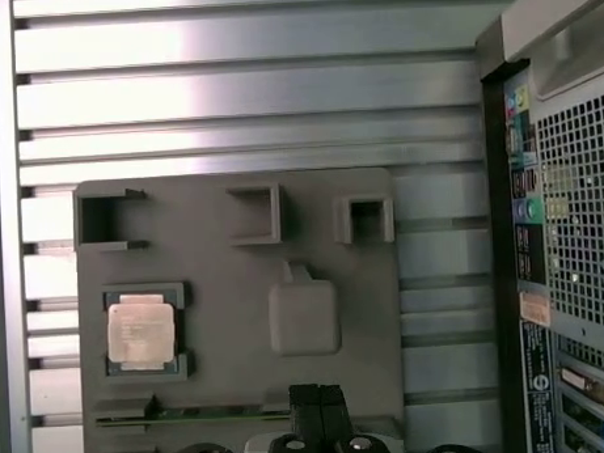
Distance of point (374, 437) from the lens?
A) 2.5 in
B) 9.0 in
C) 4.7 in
C)
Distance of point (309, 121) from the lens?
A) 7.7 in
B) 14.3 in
B)
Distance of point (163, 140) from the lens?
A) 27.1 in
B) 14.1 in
B)
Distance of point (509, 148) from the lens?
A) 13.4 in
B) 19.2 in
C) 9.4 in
A)
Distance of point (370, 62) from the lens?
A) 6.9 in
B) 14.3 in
B)
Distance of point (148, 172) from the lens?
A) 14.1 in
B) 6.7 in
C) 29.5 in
A)
